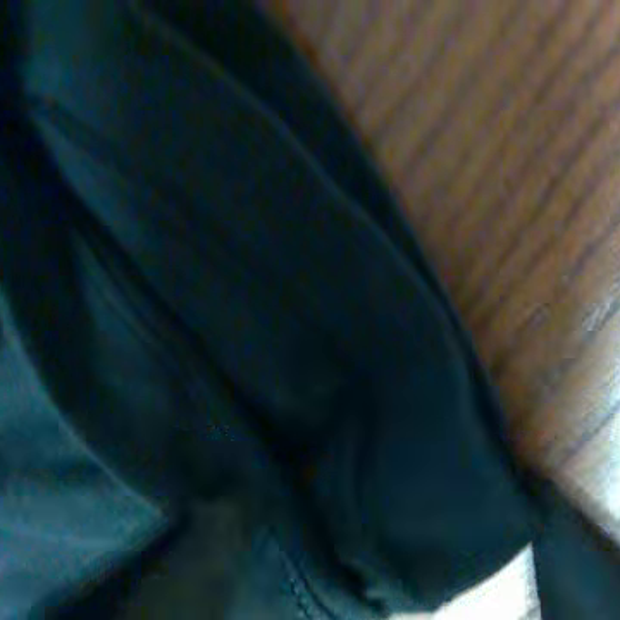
To line up with the black garment at pixel (169,410), the gripper must shift left.
Along where the gripper points, the separation between its tips and the black garment at pixel (169,410) is 1.0 cm.
Measured in the wrist cam image, the black garment at pixel (169,410)'s vertical distance from the end effector's aim line is 1.4 cm up.
